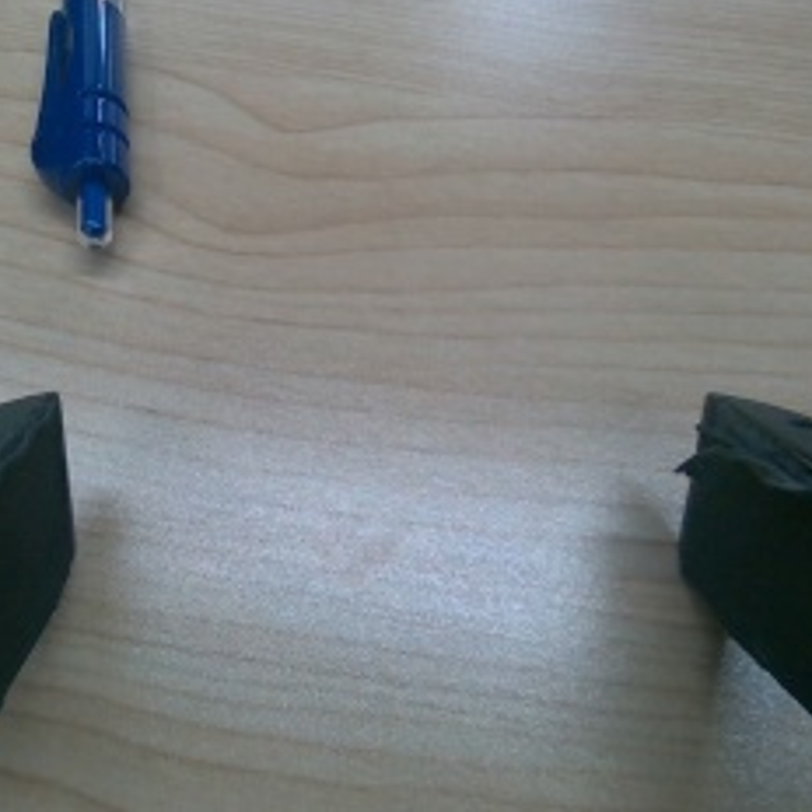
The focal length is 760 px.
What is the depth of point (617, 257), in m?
0.127
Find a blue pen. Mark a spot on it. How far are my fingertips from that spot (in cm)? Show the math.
Where the fingertips would meet: at (370, 435), depth ≈ 11.2 cm
Blue pen: at (82, 145), depth ≈ 12.5 cm
Forward = object depth - fingertip depth = 12.5 - 11.2 = 1.3 cm
Right of the fingertips ≈ -4.6 cm
Down from the fingertips ≈ -4.7 cm
Total distance = √(forward² + right² + down²) = √(1.3² + (-4.6)² + (-4.7)²) = 6.7 cm
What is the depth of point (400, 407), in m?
0.115
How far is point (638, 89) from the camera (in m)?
0.144
